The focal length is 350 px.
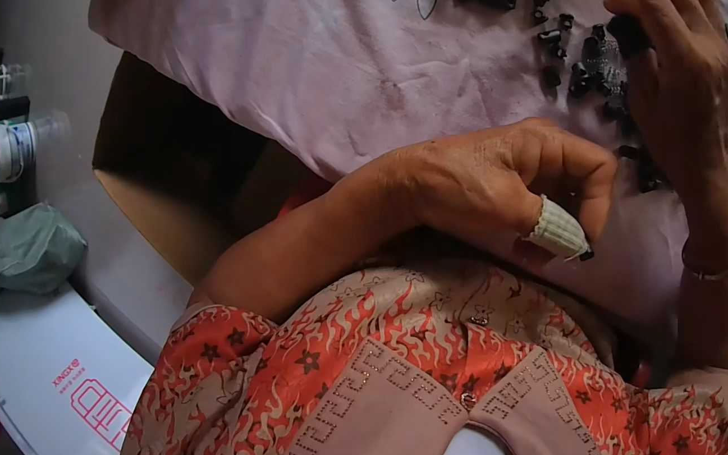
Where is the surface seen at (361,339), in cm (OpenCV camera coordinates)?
(-0.3, 6.5, 19.3)

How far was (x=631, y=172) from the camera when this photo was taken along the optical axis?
0.198 m

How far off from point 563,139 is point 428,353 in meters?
0.141

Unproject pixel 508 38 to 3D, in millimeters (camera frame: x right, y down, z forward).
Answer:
(91, -122, 185)

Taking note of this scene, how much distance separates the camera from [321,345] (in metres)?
0.173

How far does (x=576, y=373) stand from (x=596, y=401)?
27 mm

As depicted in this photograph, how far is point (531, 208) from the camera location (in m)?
0.158

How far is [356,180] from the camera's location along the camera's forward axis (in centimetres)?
20.4

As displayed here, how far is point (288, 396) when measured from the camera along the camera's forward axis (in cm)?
15.1

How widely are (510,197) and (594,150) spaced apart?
0.176ft

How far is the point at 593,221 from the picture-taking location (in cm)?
15.3

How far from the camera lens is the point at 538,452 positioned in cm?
12.5

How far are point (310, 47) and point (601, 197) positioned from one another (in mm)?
213

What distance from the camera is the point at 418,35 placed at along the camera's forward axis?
20.2 centimetres

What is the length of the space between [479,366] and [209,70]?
28.7cm

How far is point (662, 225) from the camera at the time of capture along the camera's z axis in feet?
0.679

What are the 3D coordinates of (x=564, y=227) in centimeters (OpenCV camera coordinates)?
(10.3, 0.2, 15.7)

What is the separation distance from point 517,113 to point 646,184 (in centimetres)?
12.1
